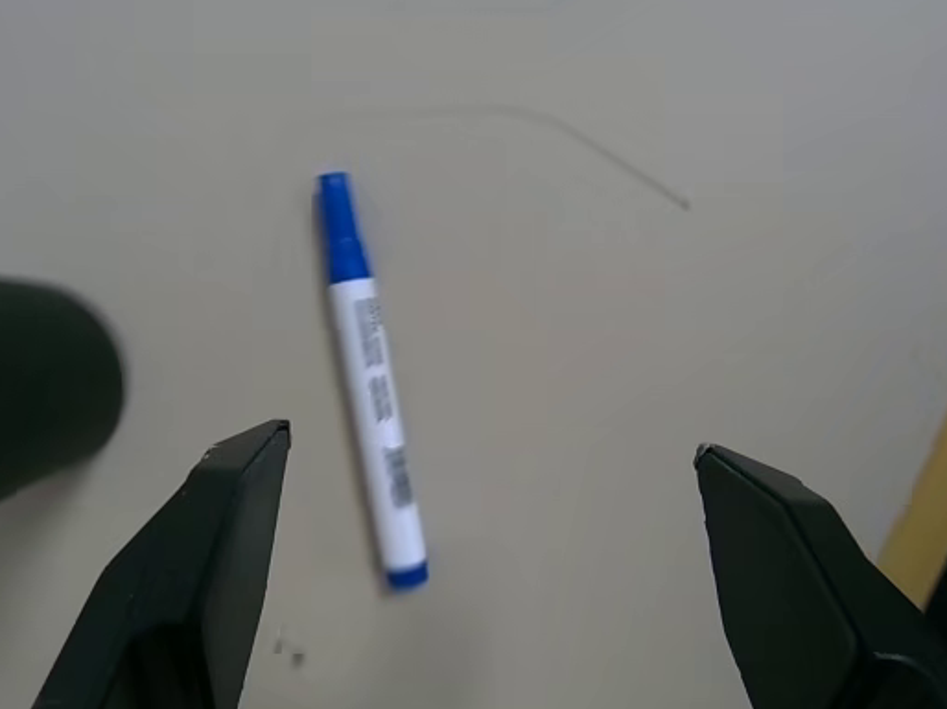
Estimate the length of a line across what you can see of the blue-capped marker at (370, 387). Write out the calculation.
Real span: about 13.3 cm
Edges: (331, 173), (407, 587)
Span in pixels = sqrt((407 - 331)^2 + (587 - 173)^2) = 421 px
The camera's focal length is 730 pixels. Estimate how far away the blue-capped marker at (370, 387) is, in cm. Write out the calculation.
Depth = focal length * real span / span in pixels = 730 * 13.3 / 421 = 23.1 cm
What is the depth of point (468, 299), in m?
0.23
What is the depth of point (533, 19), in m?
0.22
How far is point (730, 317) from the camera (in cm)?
22.9
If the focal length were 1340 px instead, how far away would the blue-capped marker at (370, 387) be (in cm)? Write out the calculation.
Depth = focal length * real span / span in pixels = 1340 * 13.3 / 421 = 42.3 cm
